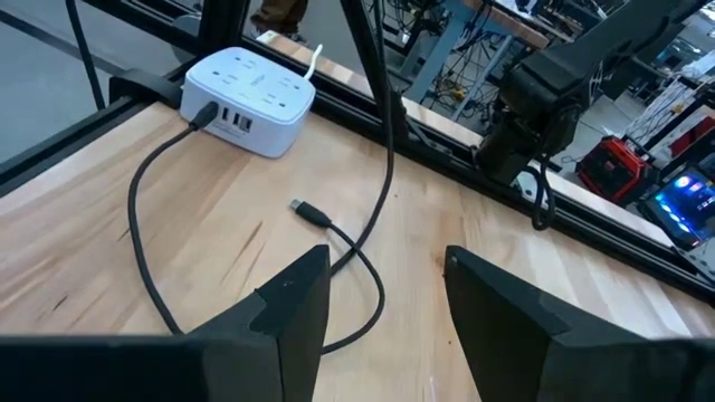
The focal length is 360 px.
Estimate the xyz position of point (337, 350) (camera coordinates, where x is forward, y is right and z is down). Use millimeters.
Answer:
(219, -10, 90)

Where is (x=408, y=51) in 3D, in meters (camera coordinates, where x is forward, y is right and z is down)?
(2.669, 0.390, -1.084)

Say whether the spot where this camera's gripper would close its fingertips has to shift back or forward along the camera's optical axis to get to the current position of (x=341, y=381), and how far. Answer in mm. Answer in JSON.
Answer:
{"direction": "forward", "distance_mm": 97}

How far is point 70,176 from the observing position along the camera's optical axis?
22.6 centimetres

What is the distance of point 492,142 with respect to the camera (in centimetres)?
43.4

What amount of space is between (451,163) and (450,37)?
4.823 ft

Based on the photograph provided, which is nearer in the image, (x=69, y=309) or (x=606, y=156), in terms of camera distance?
(x=69, y=309)

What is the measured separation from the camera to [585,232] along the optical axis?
45.9 cm

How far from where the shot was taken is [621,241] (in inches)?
18.83

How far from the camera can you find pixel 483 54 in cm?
285.7

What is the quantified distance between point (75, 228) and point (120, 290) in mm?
49

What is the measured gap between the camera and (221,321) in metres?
0.06

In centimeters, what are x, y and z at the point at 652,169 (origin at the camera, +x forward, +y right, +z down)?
(253.0, 209.0, -21.4)

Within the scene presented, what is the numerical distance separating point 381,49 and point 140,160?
0.24m

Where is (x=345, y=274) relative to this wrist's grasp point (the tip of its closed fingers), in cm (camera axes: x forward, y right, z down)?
(15.5, -1.7, 3.5)

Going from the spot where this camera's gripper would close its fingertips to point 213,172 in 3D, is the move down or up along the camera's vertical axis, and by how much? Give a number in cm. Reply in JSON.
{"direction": "up", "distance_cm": 4.0}

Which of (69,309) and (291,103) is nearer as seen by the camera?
(69,309)

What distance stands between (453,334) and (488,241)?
0.462 ft

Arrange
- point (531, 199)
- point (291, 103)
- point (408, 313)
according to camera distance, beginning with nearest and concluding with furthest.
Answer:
point (408, 313) < point (291, 103) < point (531, 199)

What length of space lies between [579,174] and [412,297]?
3092 mm

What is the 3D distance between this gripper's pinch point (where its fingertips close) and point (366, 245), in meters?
0.19

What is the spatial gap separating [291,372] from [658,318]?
0.51 m

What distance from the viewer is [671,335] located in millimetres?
395

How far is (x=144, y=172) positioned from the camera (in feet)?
0.83

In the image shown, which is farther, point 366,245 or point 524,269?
point 524,269

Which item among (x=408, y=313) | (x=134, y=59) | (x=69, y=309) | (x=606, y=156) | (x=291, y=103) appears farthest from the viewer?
(x=606, y=156)

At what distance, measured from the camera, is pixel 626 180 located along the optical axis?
252.8 cm
